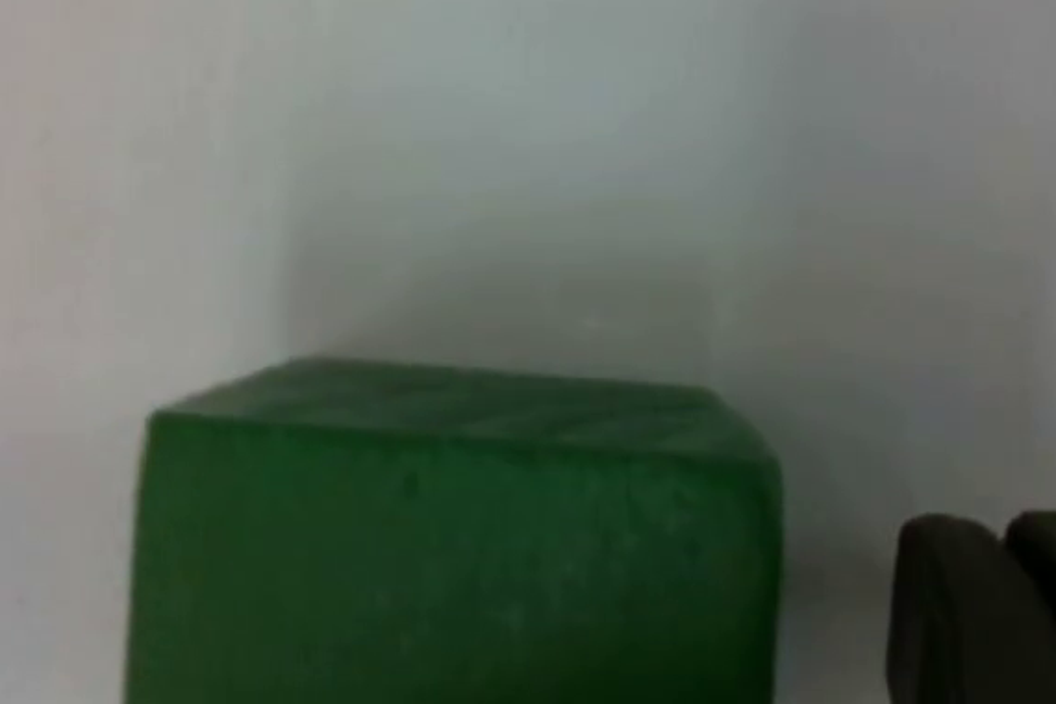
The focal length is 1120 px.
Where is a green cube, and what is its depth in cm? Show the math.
Pixel: (460, 549)
Edge pixels: (136, 531), (782, 531)
Apparent size = 782 - 136 = 646 px
Physical size ~ 4.9 cm
Distance from the camera = focal length * physical size / apparent size = 1120 * 4.9 / 646 = 8.5 cm
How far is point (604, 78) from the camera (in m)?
0.135
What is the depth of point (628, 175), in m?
0.135
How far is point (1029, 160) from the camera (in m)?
0.133
